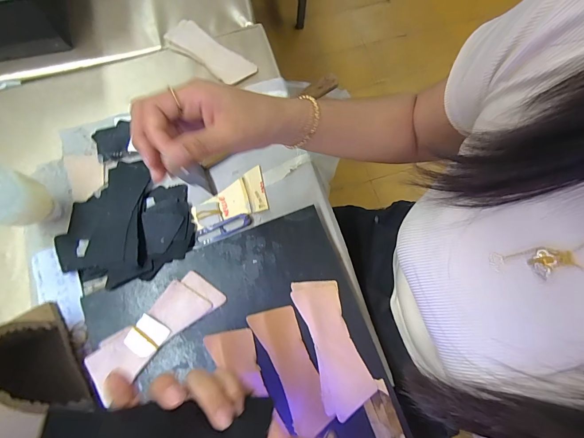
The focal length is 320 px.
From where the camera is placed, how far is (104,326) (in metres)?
0.374

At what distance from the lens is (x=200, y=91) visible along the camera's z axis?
0.242 meters

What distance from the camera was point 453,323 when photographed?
0.246 meters

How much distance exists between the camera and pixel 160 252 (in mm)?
400

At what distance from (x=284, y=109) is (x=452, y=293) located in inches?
7.91

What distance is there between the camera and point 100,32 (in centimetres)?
50.6

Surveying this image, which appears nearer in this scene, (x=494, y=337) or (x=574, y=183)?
(x=574, y=183)

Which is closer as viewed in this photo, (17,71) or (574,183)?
(574,183)

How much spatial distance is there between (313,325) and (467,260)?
0.673 feet

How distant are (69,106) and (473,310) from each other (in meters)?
0.570

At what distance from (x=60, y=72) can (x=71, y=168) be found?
16.3cm

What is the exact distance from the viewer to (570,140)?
0.169 metres

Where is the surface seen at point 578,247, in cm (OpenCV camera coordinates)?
(15.4, 1.5, 17.4)

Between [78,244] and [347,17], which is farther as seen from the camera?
[347,17]

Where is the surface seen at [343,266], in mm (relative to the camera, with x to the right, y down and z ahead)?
(66, 61, 417)

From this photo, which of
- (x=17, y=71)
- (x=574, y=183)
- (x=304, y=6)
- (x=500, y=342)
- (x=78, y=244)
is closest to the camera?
(x=574, y=183)

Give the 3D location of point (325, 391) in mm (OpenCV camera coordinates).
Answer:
(38, 195, 366)

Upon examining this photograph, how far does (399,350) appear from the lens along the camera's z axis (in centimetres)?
41.5

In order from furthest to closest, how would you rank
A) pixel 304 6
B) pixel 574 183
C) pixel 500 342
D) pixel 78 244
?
1. pixel 304 6
2. pixel 78 244
3. pixel 500 342
4. pixel 574 183

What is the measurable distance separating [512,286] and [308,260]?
23.5 centimetres

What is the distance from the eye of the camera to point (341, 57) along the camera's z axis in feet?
4.707

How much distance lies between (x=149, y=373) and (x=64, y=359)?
10.5cm

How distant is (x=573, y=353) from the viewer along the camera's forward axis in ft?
0.586
